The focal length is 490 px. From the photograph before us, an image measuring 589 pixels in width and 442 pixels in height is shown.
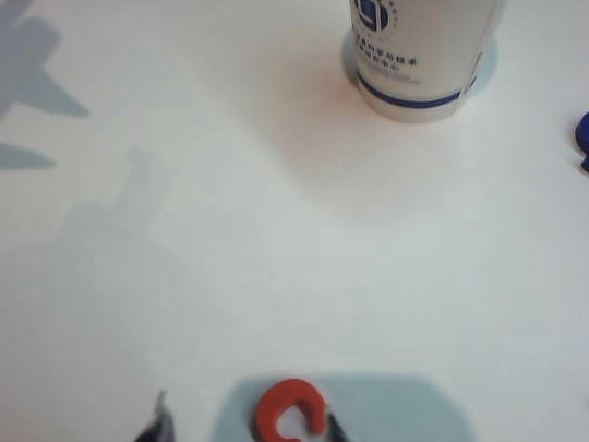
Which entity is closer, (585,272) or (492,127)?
(585,272)

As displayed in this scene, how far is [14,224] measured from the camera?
0.218 m

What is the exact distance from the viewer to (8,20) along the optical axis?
296 mm

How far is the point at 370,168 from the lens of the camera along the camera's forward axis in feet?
0.706

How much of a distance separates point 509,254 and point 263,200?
3.94 inches

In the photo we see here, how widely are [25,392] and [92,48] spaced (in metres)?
0.184

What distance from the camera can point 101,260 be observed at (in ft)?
0.672

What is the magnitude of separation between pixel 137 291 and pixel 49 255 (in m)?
0.045

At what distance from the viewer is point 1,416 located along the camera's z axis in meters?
0.176

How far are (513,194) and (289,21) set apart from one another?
15.0 cm

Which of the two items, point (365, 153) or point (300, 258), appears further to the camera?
point (365, 153)

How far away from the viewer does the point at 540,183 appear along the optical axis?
0.666 ft

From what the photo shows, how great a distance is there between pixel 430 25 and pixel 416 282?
9.1 centimetres

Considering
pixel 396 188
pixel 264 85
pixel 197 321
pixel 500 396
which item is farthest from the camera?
pixel 264 85

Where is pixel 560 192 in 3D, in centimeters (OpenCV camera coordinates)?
(10.6, -1.1, 20.0)

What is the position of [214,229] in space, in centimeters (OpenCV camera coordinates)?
(-3.4, 0.4, 20.7)

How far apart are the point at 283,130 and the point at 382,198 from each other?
5.8cm

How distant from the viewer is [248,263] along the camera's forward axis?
197 millimetres

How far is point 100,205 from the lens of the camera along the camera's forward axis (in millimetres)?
219

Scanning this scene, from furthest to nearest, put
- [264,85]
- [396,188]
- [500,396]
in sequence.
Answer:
[264,85] > [396,188] > [500,396]

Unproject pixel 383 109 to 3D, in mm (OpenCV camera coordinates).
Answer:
(40, -50, 225)

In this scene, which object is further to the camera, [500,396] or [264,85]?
[264,85]

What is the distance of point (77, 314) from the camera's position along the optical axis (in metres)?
0.193
